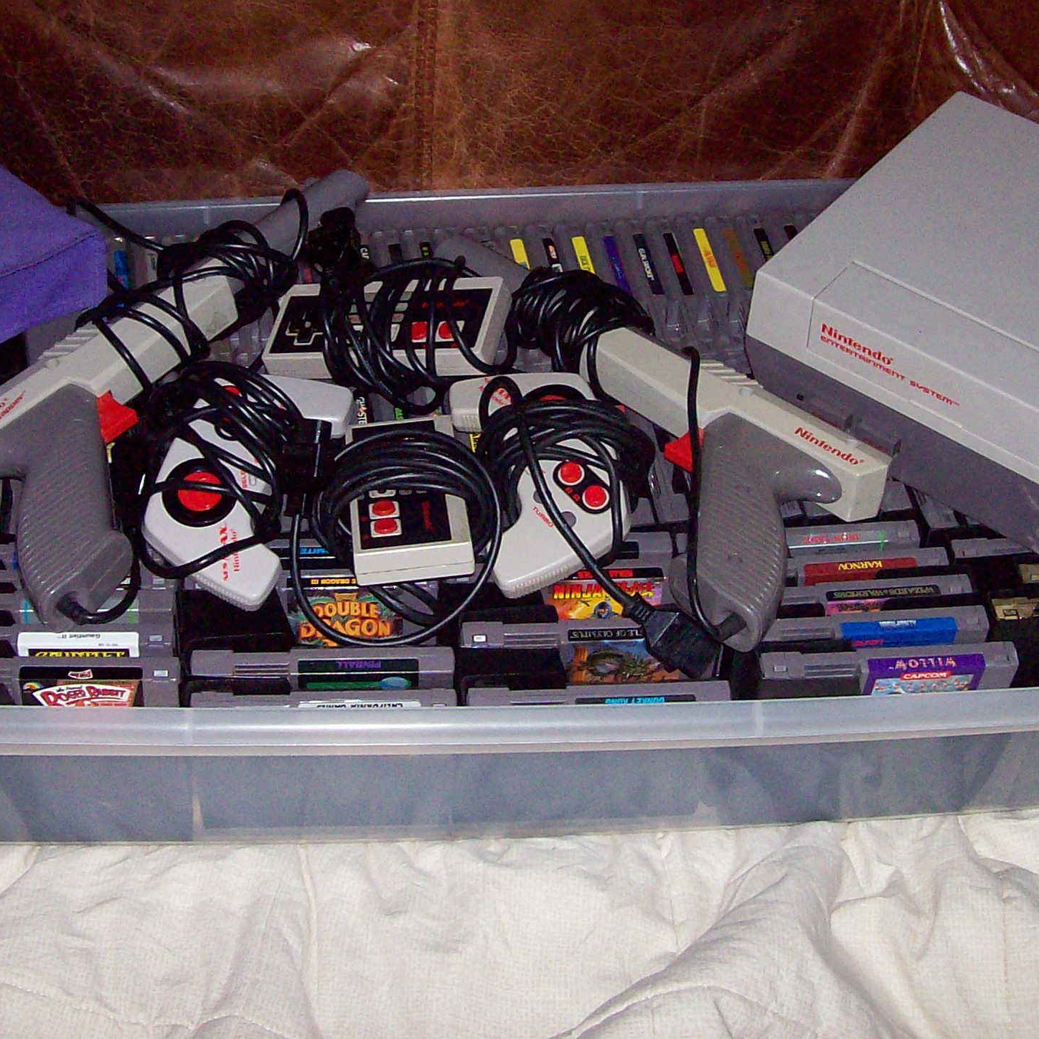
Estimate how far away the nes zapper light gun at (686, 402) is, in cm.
106.5
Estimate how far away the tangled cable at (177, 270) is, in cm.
109.0
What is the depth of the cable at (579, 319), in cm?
110.0
